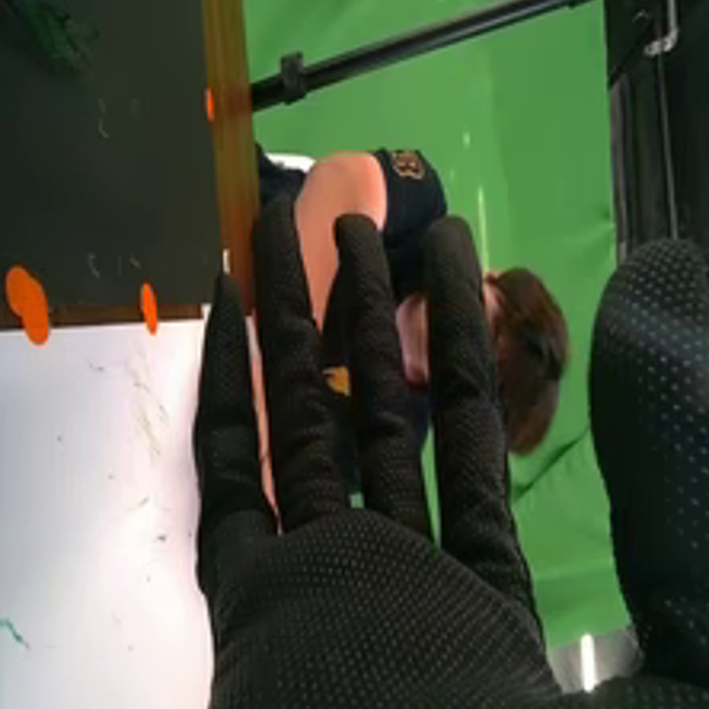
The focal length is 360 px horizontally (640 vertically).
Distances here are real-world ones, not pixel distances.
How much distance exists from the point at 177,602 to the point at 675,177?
305.6 centimetres

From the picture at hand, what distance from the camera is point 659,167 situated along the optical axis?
90.85 inches

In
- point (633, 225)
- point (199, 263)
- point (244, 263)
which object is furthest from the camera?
point (633, 225)

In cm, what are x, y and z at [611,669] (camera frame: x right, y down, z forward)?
(155.6, 107.2, 215.3)

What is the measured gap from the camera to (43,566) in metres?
0.165

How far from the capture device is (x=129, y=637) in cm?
20.9

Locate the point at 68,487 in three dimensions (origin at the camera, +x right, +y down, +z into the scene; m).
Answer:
(-0.143, 0.037, 0.180)

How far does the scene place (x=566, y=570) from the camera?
1.297 meters

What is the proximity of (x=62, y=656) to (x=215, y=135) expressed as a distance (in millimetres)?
289

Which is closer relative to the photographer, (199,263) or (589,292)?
(199,263)

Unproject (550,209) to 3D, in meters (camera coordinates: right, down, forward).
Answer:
(0.724, -0.301, 1.315)

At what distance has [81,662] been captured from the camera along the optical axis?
7.05 inches

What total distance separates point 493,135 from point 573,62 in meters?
0.336

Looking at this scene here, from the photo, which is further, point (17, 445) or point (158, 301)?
point (158, 301)

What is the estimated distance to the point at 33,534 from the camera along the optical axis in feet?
0.529

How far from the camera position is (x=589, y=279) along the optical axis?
4.230 feet

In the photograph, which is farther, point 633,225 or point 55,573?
point 633,225

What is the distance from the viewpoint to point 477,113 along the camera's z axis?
1348mm

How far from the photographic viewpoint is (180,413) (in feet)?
0.904

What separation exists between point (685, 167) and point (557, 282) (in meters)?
1.690

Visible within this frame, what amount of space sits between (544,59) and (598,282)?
51.2cm

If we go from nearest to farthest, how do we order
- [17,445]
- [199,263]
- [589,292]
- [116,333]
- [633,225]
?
[17,445] < [116,333] < [199,263] < [589,292] < [633,225]

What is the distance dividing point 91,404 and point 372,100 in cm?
130.8
